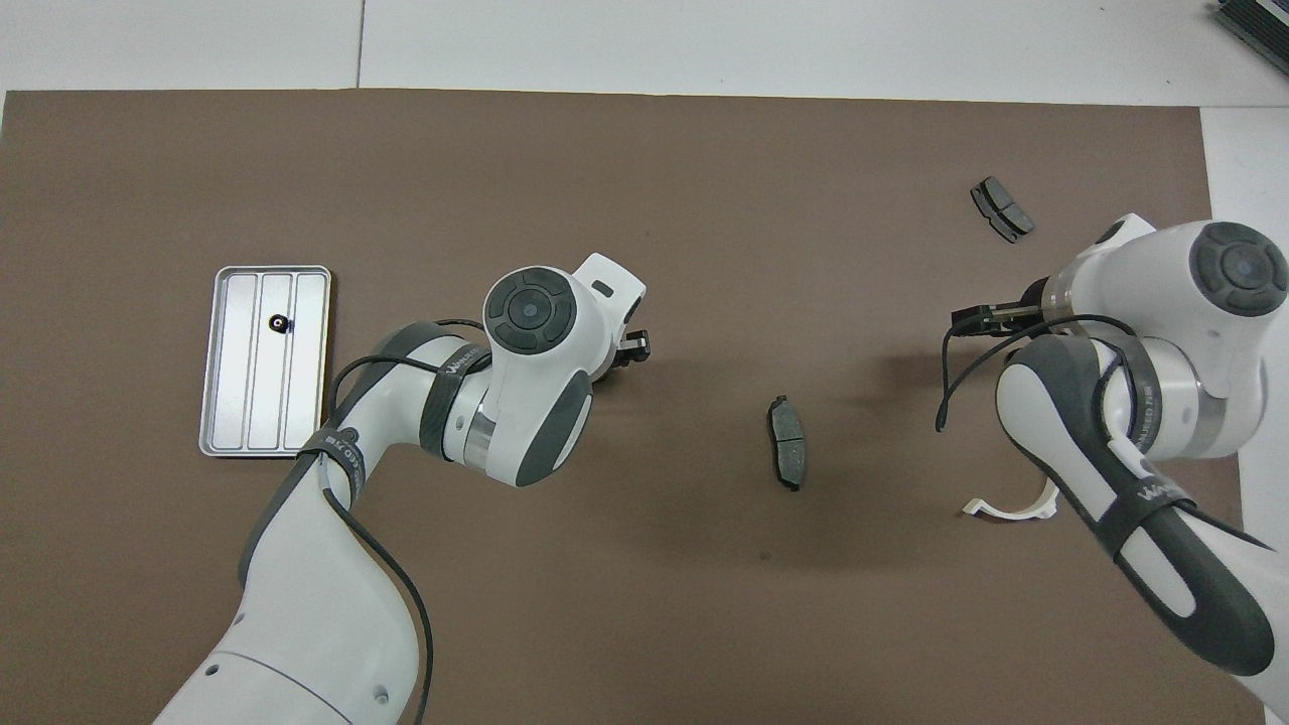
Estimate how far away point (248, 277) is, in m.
0.891
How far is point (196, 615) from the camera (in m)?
0.821
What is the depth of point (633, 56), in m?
0.941
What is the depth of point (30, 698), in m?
0.812
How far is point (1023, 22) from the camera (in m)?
0.958
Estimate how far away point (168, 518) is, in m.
0.843
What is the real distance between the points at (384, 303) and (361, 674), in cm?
59.1
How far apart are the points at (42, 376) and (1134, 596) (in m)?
1.389
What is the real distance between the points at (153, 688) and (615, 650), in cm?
54.6
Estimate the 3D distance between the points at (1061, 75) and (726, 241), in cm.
52.0
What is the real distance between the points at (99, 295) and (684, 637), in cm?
86.2
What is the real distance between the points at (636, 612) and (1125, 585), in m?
0.602
